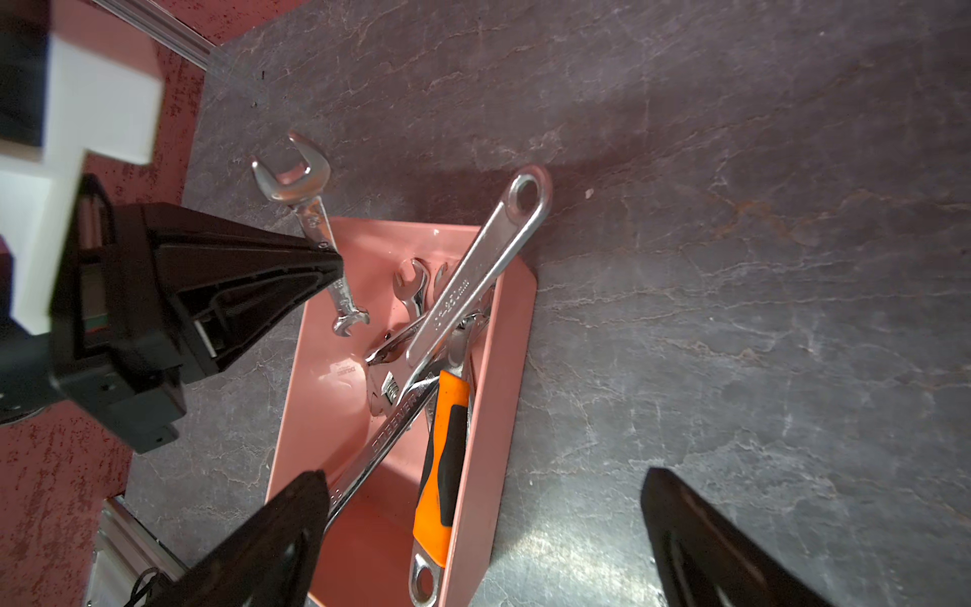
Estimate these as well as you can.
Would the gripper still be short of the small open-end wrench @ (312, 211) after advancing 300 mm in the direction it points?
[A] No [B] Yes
[A]
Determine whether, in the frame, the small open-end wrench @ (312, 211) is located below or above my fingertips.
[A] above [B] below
[A]
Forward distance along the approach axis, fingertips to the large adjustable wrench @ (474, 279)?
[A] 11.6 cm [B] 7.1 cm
[A]
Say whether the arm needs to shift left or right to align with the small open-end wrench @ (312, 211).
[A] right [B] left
[B]
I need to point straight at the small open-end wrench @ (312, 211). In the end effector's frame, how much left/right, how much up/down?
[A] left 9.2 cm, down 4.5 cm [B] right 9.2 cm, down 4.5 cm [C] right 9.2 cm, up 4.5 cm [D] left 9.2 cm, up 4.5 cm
[D]
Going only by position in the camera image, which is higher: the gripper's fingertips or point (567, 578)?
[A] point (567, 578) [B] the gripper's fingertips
[B]
